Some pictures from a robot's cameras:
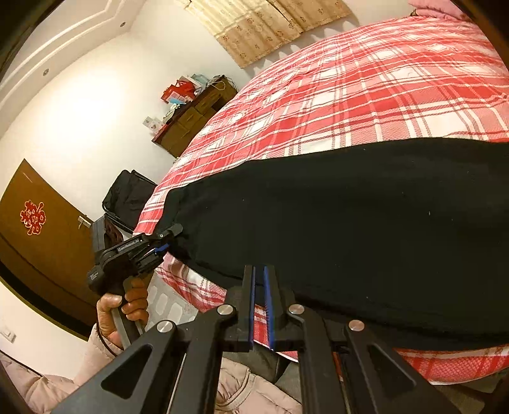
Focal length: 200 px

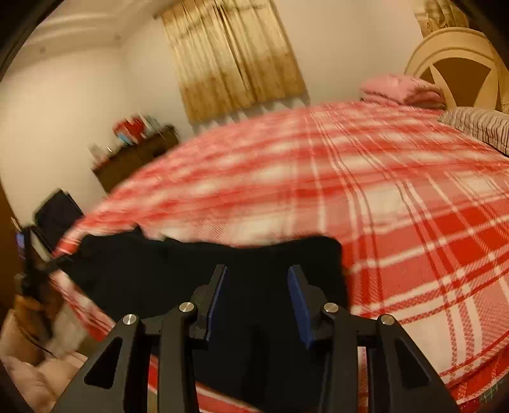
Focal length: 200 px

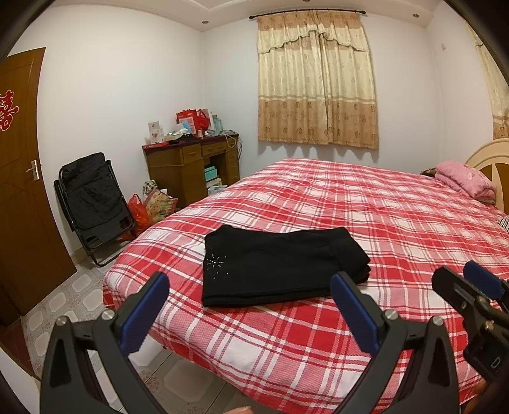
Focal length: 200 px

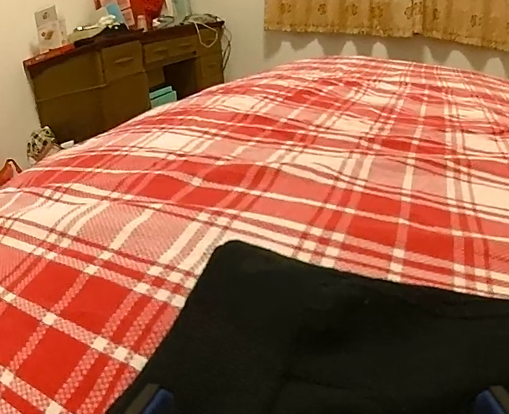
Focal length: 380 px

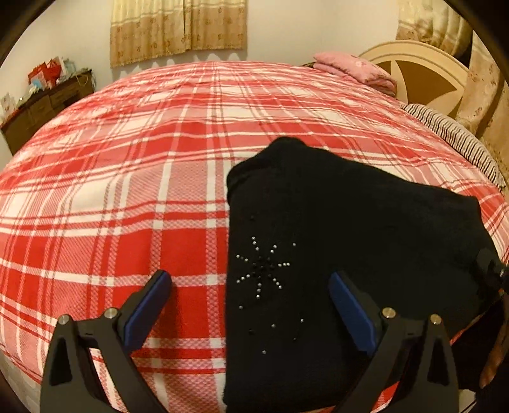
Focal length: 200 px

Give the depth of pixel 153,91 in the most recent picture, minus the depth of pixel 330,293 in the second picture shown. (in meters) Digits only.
0.23
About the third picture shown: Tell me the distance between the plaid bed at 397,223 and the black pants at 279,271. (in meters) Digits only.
0.39
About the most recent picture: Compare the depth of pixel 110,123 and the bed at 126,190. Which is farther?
pixel 110,123
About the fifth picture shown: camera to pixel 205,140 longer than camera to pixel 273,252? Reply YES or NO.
YES
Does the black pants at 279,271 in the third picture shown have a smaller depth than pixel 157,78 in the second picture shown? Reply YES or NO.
YES
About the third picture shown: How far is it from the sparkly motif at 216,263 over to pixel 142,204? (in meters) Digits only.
1.60
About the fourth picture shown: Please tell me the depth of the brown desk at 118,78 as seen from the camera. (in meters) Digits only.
1.50
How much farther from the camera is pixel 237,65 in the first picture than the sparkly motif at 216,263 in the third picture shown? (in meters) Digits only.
1.38
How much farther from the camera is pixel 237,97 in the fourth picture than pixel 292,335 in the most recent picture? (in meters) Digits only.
0.43
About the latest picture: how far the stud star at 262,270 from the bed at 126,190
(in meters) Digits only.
0.12
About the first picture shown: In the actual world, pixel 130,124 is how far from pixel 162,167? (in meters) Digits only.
0.72
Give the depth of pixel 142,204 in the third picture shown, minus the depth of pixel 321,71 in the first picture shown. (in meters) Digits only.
1.24
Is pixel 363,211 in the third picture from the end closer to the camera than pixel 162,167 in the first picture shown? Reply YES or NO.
YES
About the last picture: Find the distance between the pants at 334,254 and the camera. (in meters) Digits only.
0.11
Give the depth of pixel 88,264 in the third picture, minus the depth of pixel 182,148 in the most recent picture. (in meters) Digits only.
0.98
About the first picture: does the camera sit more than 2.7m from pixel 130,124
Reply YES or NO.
NO
